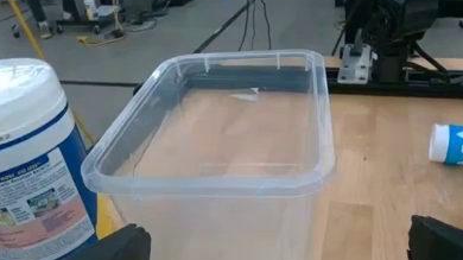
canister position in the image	(6, 170)
